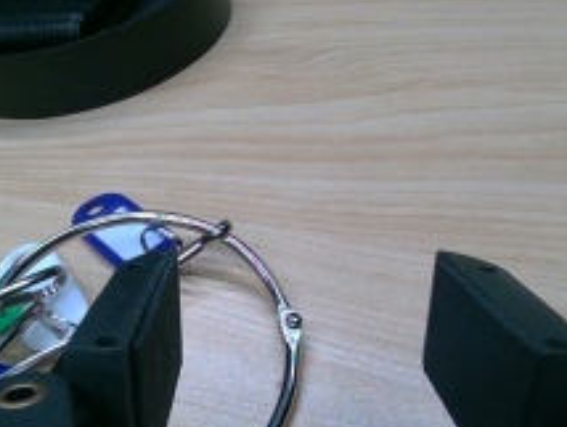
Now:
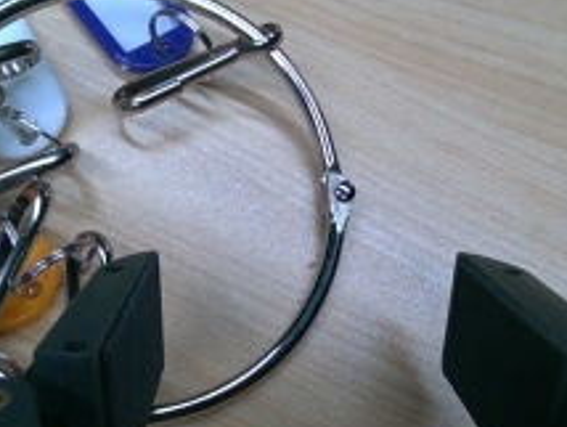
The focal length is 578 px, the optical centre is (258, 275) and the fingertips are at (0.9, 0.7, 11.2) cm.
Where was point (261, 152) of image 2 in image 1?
[233, 311]
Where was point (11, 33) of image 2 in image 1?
[47, 262]
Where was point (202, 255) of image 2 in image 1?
[191, 392]
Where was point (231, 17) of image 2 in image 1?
[195, 222]
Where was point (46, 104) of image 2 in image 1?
[73, 309]
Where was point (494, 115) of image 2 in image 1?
[411, 246]
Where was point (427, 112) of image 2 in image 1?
[358, 256]
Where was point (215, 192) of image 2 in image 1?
[200, 345]
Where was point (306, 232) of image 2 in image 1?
[272, 360]
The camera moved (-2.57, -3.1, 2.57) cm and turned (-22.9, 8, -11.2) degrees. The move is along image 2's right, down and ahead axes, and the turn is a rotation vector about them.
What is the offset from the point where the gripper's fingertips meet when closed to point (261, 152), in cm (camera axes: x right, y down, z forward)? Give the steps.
In image 1: (233, 311)
Lens distortion: small
Corrected for the turn = (233, 311) rotated by (22.9, -8, 11.2) degrees = (163, 57)
Parallax in x = 163 − 261 = -98 px
Pixels from centre = 163 − 258 = -95 px
Depth = (focal length × move right − pixels from centre × move ahead) / parallax = (578 × (-2.57) − (-95) × 2.57) / (-98) = (-1485.46 − (-244.15)) / (-98) = -1241.31 / (-98) = 12.7 cm
Right of the camera = (x − centre x) × depth / focal length = (261 − 258) × 12.7 / 578 = 0.1 cm
Down from the camera = (y − centre y) × depth / focal length = (152 − 275) × 12.7 / 578 = -2.7 cm
From the fingertips = (right, down, depth) − fingertips = (0.1, -2.7, 12.7) − (0.9, 0.7, 11.2) = (-0.8, -3.4, 1.5) cm
Would the fingertips close on that exact spot? no
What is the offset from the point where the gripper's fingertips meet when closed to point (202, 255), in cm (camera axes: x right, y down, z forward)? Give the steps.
In image 1: (191, 392)
Lens distortion: small
Corrected for the turn = (191, 392) rotated by (22.9, -8, 11.2) degrees = (107, 135)
Parallax in y = 135 − 255 = -120 px
Pixels from centre = 135 − 275 = -140 px
Depth = (focal length × move down − pixels from centre × move ahead) / parallax = (578 × (-3.1) − (-140) × 2.57) / (-120) = (-1791.8 − (-359.8)) / (-120) = -1432 / (-120) = 11.9 cm
Right of the camera = (x − centre x) × depth / focal length = (202 − 258) × 11.9 / 578 = -1.2 cm
Down from the camera = (y − centre y) × depth / focal length = (255 − 275) × 11.9 / 578 = -0.4 cm
From the fingertips = (right, down, depth) − fingertips = (-1.2, -0.4, 11.9) − (0.9, 0.7, 11.2) = (-2.1, -1.1, 0.7) cm
Would the fingertips close on that exact spot? maybe
